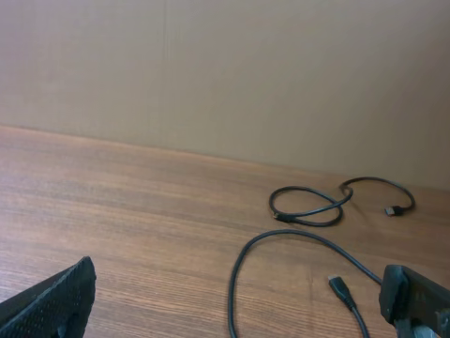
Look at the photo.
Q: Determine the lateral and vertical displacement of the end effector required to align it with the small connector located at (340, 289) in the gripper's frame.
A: Move 10.8 cm to the right and 19.1 cm down.
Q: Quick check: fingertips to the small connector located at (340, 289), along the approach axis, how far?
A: 17.9 cm from the fingertips.
